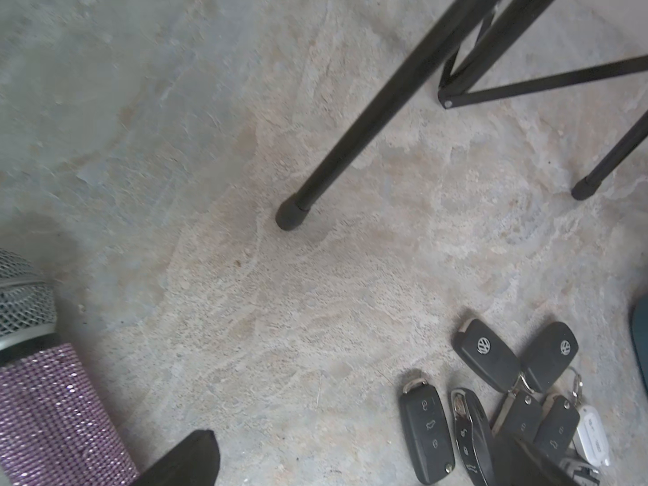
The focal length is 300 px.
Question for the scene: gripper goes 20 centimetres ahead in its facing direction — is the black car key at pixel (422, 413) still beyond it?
no
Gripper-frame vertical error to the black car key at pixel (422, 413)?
It's 10.0 centimetres down.
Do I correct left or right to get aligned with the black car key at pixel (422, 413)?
Right, that's it.
